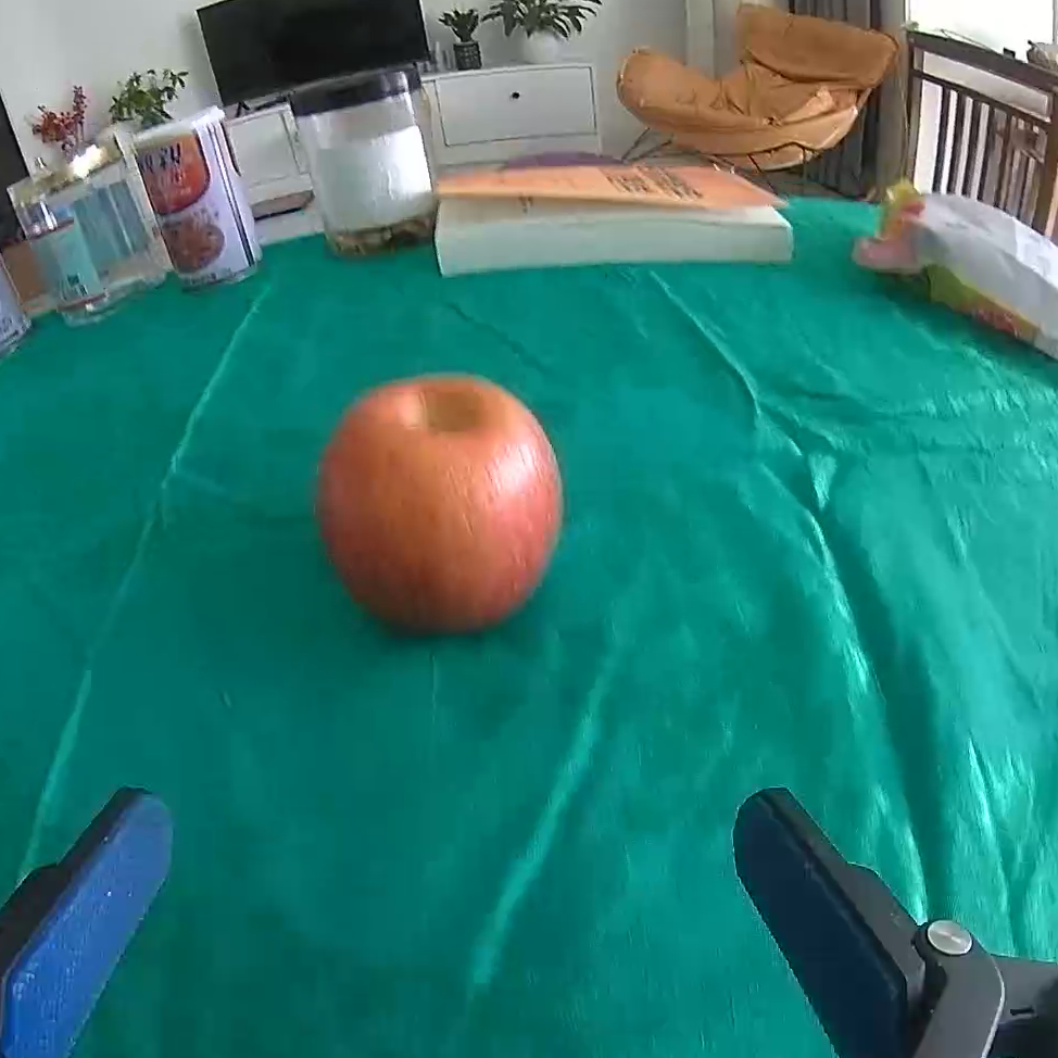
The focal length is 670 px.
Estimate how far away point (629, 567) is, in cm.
18.5
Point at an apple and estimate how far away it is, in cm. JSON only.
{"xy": [439, 502], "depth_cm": 14.7}
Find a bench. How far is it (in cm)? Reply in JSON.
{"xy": [765, 614], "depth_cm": 16.8}
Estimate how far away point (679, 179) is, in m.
0.338
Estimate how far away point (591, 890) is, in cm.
13.2
